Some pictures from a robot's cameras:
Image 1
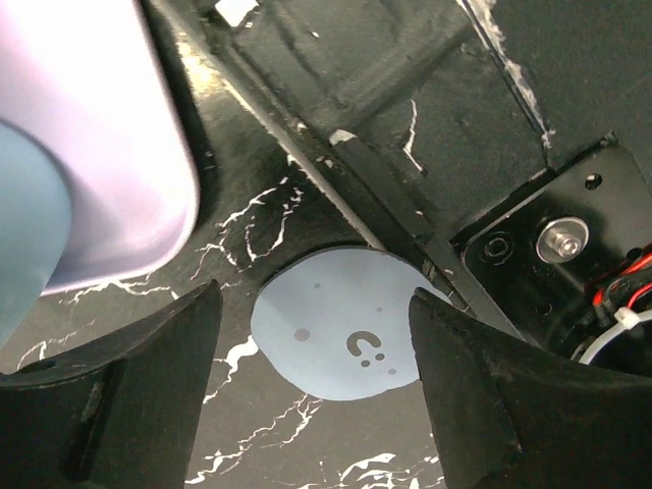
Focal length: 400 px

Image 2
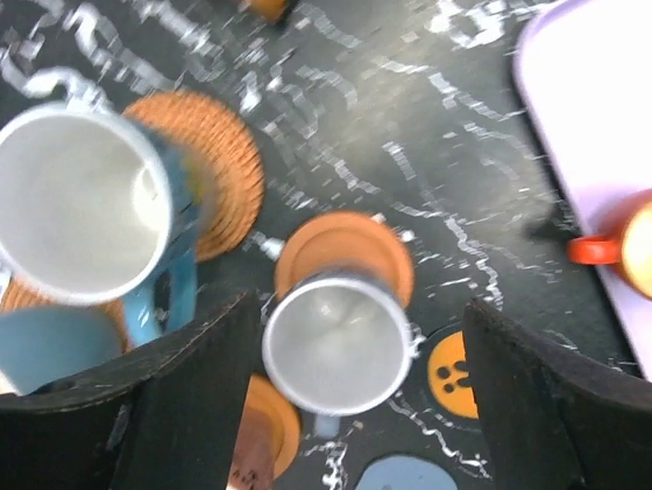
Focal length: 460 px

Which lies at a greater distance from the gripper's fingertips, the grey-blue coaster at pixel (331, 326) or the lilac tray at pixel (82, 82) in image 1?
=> lilac tray
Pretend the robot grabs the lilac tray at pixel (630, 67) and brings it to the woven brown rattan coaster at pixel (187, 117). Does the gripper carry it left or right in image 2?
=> left
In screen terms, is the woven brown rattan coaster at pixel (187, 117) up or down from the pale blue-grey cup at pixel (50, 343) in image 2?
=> up
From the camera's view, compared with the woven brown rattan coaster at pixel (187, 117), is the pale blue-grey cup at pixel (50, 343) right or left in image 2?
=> left
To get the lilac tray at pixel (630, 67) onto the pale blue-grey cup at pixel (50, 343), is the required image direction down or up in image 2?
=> down
